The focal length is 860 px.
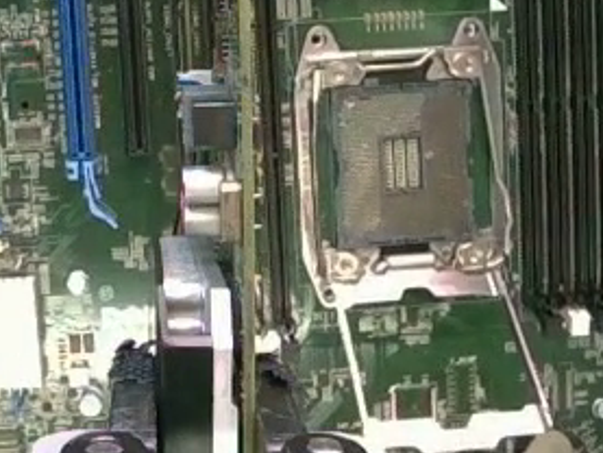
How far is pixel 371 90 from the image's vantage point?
0.314 meters

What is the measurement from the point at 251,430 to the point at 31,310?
7.55 inches

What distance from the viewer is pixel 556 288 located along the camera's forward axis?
0.339m

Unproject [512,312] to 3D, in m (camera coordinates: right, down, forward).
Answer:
(0.072, 0.029, 0.323)

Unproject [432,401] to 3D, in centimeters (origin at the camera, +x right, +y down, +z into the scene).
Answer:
(4.8, 6.5, 34.6)

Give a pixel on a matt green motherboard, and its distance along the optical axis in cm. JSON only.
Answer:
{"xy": [7, 109], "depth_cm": 29.2}

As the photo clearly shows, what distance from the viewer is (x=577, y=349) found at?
352 mm

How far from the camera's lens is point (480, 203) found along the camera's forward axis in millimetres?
332

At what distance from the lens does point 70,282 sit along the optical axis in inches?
12.13

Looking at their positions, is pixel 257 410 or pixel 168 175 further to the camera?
pixel 168 175

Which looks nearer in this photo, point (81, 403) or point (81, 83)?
point (81, 83)

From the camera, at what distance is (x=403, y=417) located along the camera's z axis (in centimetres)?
34.4

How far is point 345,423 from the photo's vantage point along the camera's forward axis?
0.337 m

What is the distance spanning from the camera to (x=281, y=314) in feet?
1.066

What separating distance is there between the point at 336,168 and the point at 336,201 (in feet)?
0.039

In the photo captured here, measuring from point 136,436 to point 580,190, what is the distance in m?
0.255

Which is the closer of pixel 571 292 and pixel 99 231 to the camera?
pixel 99 231

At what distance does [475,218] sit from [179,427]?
0.712 feet
